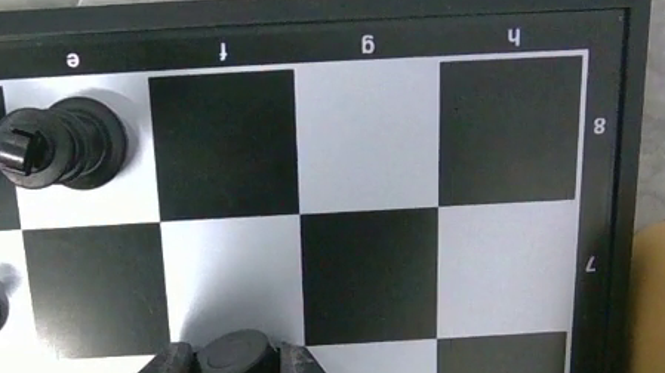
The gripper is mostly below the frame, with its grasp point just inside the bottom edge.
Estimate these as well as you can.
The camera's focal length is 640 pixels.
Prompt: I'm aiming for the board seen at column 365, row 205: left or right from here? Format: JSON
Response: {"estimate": "right"}

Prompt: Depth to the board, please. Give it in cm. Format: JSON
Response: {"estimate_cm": 15}

